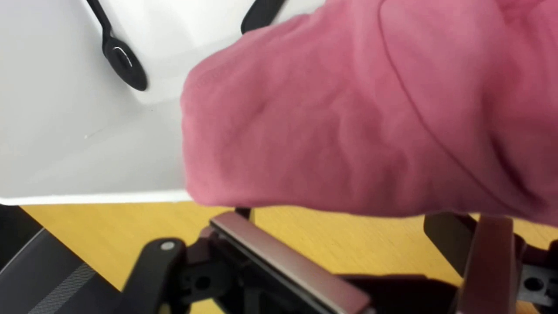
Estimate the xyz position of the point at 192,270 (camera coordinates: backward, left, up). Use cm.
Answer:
(-10.6, 2.9, -3.7)

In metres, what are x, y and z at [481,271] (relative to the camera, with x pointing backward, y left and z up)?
(-0.088, -0.056, -0.031)

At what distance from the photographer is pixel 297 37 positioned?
0.136 meters

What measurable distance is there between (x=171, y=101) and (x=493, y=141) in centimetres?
29.4

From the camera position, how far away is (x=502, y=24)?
0.317 ft

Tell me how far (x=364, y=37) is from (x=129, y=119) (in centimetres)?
27.6

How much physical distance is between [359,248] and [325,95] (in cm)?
26.1

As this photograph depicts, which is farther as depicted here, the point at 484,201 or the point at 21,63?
the point at 21,63

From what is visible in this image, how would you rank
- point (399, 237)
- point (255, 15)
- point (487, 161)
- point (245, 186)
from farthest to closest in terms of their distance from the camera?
point (399, 237)
point (255, 15)
point (245, 186)
point (487, 161)

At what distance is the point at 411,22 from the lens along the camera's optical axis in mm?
105

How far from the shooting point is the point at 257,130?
125 mm

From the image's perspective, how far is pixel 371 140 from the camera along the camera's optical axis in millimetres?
100

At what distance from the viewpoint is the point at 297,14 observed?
230 millimetres

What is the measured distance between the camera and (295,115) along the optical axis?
0.395 ft

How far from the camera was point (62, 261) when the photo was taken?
79.4cm

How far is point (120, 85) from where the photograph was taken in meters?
0.337

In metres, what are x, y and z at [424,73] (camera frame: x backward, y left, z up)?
(-0.096, -0.043, 0.026)

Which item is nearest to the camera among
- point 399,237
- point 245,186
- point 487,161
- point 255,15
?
point 487,161

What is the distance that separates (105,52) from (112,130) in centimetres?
7.8

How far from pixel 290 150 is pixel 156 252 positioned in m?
0.055

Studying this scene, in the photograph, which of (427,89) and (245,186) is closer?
(427,89)

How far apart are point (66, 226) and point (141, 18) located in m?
0.526

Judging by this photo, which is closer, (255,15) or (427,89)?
(427,89)
